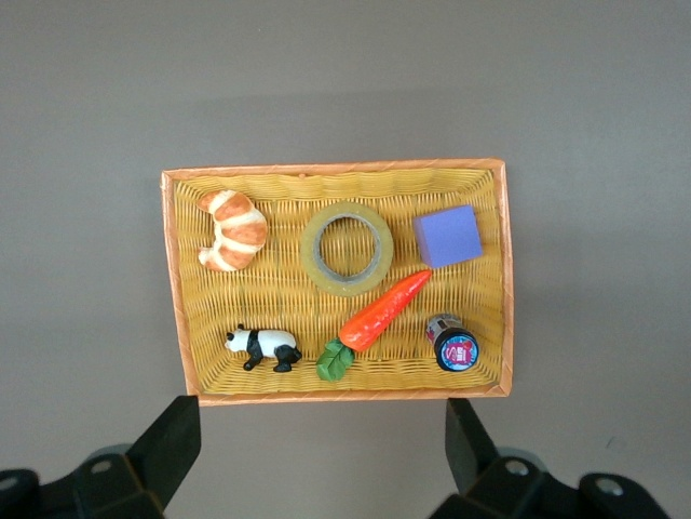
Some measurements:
Is the tape at [346, 247] inside 300 mm of the manipulator's finger tips? Reply YES or NO.
Answer: NO
